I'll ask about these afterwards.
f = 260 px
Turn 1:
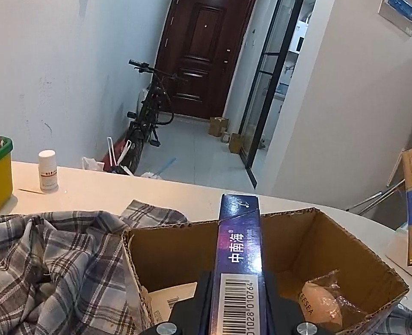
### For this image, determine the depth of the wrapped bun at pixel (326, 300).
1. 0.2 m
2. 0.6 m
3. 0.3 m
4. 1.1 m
1. 0.2 m

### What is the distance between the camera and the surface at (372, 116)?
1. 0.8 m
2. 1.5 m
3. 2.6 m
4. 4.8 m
2. 1.5 m

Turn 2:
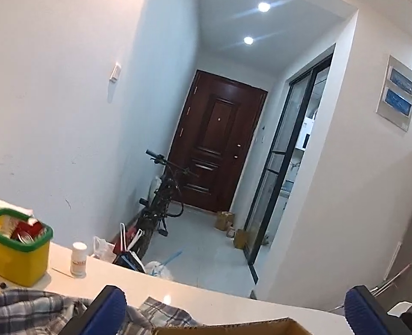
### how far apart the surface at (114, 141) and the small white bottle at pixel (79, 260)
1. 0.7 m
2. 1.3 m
2. 1.3 m

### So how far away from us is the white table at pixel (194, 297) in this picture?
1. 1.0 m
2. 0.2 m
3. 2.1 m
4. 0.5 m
4. 0.5 m

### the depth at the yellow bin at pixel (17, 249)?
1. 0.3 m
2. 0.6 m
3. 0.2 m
1. 0.3 m

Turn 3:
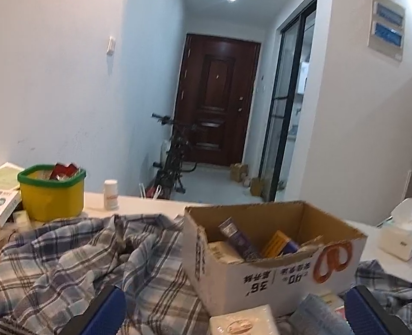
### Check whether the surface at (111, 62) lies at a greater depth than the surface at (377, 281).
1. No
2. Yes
2. Yes

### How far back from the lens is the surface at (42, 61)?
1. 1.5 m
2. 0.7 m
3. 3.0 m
2. 0.7 m

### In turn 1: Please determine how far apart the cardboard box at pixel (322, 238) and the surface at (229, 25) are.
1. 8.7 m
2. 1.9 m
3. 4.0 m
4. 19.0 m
3. 4.0 m

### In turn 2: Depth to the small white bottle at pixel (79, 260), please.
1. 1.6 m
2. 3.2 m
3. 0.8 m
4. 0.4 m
4. 0.4 m

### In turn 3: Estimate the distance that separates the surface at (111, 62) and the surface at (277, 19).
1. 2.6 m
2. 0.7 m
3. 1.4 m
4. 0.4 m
1. 2.6 m

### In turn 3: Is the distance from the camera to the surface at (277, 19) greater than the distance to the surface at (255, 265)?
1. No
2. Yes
2. Yes

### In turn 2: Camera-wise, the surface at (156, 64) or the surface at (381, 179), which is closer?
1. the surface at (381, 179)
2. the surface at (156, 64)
1. the surface at (381, 179)

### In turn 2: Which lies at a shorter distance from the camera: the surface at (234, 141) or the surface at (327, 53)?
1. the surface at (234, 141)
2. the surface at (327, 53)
2. the surface at (327, 53)

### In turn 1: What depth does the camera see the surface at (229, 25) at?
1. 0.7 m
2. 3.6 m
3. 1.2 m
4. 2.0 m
2. 3.6 m

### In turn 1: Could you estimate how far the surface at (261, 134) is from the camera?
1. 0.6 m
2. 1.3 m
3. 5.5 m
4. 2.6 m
4. 2.6 m

